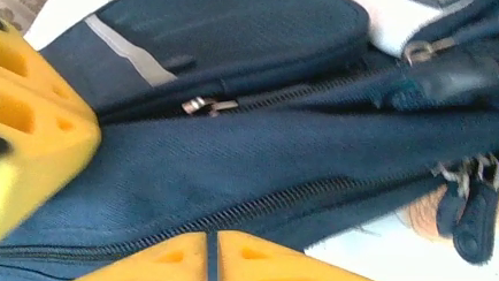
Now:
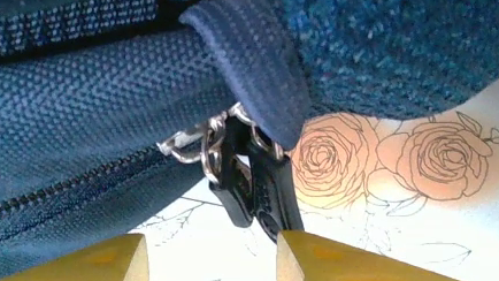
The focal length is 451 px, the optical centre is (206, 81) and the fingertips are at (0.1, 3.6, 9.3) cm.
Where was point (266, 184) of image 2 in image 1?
[479, 205]
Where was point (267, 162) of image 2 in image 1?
[485, 190]
